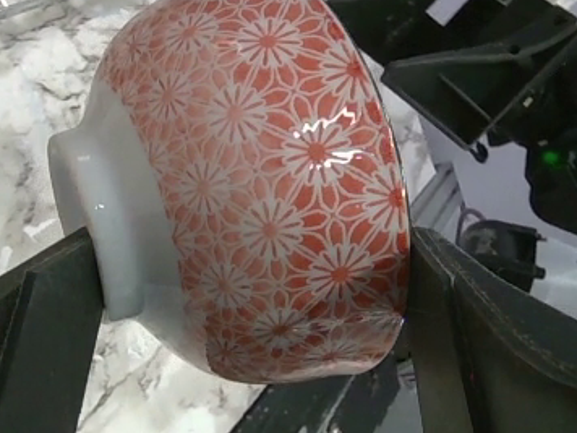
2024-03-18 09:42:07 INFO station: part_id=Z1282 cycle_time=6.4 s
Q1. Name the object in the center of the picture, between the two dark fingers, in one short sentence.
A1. It is a bowl.

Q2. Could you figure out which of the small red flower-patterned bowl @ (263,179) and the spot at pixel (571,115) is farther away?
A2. spot at pixel (571,115)

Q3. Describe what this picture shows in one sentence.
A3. A red and white flower-patterned bowl is held on its side between dark gripper fingers, with a white marbled surface and black equipment behind it.

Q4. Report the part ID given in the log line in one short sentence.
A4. The part ID is Z1282.

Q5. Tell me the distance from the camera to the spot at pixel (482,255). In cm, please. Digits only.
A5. 58.1

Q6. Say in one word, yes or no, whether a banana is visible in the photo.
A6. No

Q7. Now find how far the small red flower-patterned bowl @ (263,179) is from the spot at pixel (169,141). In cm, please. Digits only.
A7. 2.1

